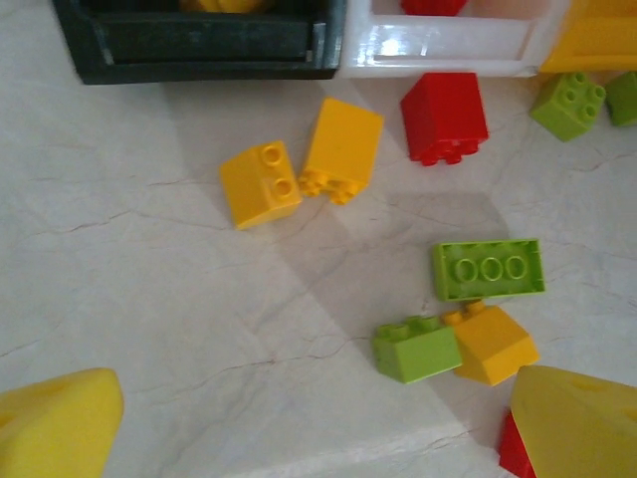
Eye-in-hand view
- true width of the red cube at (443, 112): 4 centimeters.
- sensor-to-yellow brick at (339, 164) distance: 19 centimeters.
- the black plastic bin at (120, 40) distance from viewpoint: 17 centimeters.
